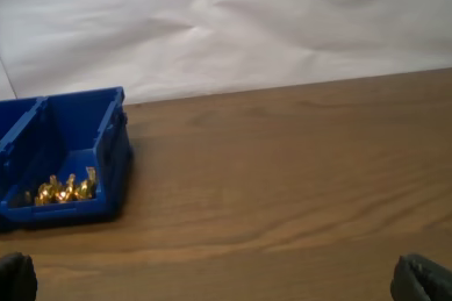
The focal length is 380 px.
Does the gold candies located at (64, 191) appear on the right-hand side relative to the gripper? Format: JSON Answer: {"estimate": false}
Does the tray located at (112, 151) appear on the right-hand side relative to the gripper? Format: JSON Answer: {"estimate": false}
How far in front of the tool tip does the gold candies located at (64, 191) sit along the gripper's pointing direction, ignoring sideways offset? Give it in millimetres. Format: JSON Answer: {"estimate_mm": 248}
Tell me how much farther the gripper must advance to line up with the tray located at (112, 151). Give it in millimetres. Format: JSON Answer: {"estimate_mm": 256}
